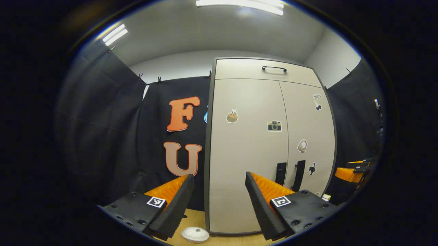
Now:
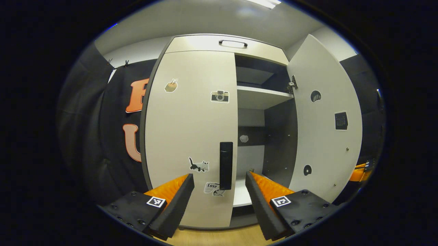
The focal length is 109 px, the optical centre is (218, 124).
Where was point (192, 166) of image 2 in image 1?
hidden
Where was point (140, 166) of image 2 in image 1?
hidden
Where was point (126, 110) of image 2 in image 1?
[167, 129]
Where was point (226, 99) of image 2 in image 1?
[279, 129]
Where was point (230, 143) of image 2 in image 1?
[285, 163]
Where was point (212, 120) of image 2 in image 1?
[269, 146]
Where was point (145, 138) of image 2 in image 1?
[210, 160]
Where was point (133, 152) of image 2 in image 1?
[174, 168]
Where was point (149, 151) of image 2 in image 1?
[213, 172]
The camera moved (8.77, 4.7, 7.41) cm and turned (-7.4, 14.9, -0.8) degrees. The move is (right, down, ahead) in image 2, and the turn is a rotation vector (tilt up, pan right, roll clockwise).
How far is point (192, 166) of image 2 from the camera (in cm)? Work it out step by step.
In image 1: hidden, so can't triangulate
Estimated depth: about 25.8 cm
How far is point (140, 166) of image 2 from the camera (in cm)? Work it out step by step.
In image 1: hidden, so can't triangulate
Estimated depth: about 61.1 cm
